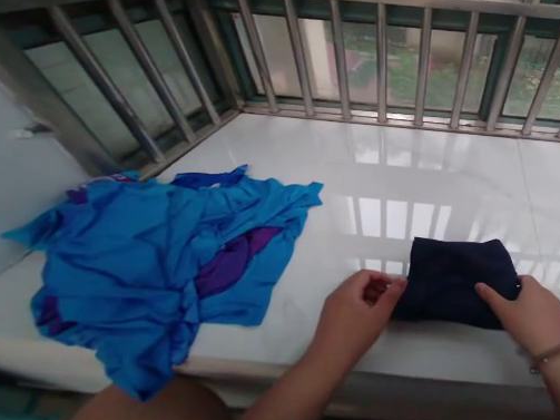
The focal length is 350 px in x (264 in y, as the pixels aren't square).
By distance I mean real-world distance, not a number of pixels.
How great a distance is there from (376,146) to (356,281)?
0.65m

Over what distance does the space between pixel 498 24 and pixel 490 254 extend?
2.070 feet

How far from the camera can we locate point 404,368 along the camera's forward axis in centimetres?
49.6

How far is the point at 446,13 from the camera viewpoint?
58.4 cm

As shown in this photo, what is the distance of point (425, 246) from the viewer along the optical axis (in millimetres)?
548

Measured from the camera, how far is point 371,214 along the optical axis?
1466 mm

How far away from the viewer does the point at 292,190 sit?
75.5 centimetres

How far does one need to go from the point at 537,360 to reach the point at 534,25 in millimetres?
755

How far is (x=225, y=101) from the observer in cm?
104.1

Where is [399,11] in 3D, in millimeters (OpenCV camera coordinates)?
(212, -554, 626)

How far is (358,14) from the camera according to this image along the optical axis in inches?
26.73

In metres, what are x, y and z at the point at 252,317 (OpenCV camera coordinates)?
(-0.025, 0.187, 0.602)

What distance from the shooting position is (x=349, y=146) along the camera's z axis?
3.581ft

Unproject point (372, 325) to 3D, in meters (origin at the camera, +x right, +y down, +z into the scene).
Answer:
(0.115, 0.190, 0.488)

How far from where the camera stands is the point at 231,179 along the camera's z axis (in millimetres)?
829
